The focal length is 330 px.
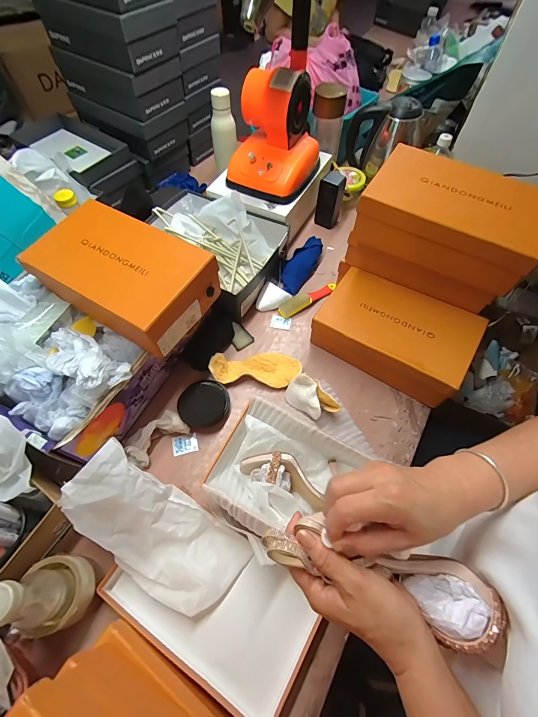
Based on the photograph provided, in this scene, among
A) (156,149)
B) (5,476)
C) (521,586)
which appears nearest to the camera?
(521,586)

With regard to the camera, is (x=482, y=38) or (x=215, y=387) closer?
(x=215, y=387)

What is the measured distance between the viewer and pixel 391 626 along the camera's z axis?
252 mm

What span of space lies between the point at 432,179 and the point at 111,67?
764mm

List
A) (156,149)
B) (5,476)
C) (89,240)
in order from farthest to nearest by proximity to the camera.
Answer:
(156,149) > (89,240) > (5,476)

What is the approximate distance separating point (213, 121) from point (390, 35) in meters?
1.37

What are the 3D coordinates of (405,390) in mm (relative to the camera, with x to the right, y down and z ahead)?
(274, 65, 654)

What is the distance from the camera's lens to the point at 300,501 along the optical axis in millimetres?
553

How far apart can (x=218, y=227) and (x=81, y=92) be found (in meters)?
0.53

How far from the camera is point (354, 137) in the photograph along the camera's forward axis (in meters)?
0.91

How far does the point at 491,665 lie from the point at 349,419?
38.6 centimetres

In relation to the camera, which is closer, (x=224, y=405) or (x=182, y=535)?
(x=182, y=535)

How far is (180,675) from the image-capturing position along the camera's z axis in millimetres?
423

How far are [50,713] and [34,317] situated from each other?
1.760 ft

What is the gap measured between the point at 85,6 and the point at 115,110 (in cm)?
19.1

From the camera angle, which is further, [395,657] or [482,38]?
[482,38]

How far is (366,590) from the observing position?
26.1cm

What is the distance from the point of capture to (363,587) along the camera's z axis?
0.858 feet

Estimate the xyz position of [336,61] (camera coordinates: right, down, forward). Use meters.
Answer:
(0.191, -0.834, 0.916)

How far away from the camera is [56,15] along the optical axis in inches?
29.07

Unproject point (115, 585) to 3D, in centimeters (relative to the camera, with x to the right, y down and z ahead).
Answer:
(-23.6, 35.0, 50.3)

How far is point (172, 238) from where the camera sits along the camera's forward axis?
1.771ft

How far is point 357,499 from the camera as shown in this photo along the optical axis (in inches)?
10.31
